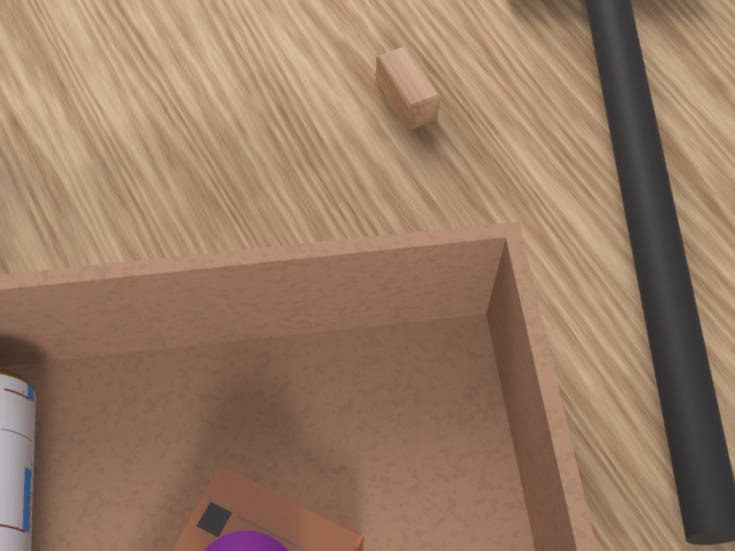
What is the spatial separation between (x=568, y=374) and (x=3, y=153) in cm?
31.7

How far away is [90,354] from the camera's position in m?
0.48

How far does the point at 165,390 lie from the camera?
1.554 ft

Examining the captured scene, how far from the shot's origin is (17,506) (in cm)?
40.9

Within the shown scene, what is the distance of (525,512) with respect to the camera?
0.45m

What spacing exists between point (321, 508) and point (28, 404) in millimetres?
134

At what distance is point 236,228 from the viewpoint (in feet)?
1.71

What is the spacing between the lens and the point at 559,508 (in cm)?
38.9

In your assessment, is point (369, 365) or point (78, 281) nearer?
point (78, 281)

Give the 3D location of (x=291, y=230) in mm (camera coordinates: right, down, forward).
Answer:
(-39, -23, 521)

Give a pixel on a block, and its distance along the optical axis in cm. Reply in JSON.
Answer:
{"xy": [407, 88], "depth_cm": 53.9}

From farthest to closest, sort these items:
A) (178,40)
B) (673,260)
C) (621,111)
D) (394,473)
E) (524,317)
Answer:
1. (178,40)
2. (621,111)
3. (673,260)
4. (394,473)
5. (524,317)

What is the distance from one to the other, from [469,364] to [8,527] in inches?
8.47

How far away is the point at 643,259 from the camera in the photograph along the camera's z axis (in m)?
0.49

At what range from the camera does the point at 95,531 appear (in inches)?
17.37

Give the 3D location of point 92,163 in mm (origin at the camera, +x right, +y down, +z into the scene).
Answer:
(-146, -60, 539)

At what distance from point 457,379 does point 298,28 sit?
0.24 metres

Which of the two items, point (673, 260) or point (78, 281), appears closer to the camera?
point (78, 281)
